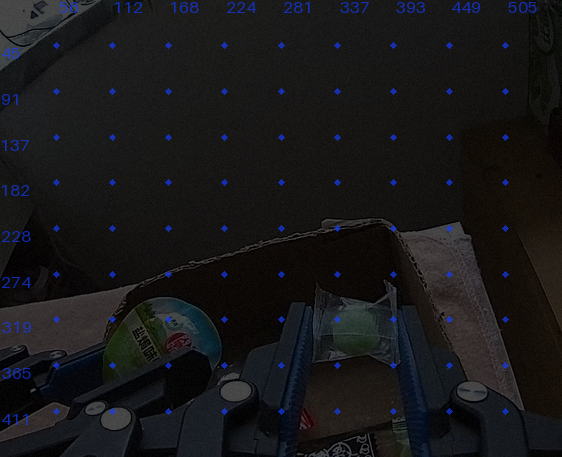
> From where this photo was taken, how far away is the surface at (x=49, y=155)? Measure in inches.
28.8 inches
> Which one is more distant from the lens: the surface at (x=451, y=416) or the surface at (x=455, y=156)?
The surface at (x=455, y=156)
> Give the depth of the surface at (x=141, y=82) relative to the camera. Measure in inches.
24.5 inches
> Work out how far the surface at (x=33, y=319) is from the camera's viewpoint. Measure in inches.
13.4 inches
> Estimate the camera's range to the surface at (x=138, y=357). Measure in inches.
5.5 inches
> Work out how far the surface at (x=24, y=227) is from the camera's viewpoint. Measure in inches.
32.5 inches
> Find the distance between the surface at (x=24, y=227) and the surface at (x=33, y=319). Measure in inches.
24.4 inches
